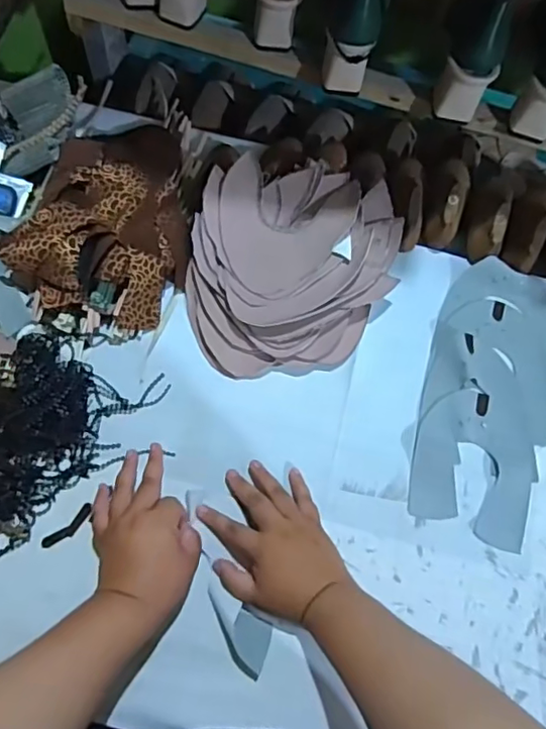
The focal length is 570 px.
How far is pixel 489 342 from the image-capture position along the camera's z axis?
2.307 feet

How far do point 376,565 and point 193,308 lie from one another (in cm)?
34.9

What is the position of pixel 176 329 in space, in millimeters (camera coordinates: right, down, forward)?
(-116, -42, 673)

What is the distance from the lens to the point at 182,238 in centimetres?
67.9

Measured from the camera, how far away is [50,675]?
41.5cm

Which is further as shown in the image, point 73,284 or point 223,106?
point 223,106

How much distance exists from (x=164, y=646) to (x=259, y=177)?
52.4cm

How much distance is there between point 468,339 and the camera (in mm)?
699

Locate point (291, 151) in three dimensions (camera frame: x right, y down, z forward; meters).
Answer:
(0.023, -0.282, 0.751)

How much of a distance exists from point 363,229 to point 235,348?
0.200 m

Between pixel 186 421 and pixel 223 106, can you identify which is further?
pixel 223 106

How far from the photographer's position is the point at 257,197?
677 mm

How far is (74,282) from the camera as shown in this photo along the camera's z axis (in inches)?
24.70

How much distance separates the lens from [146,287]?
64.2 cm

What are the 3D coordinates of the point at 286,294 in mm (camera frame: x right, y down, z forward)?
(14, -79, 635)

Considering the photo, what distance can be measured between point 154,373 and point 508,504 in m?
0.415

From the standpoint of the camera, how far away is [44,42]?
1.029 meters

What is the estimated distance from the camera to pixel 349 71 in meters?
0.638

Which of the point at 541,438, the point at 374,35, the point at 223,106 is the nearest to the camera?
the point at 374,35

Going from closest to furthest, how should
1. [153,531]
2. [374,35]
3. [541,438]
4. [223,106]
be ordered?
[153,531]
[374,35]
[541,438]
[223,106]

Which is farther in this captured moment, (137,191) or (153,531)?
(137,191)

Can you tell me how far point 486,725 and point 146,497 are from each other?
333 mm

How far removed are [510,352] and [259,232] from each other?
33.1cm
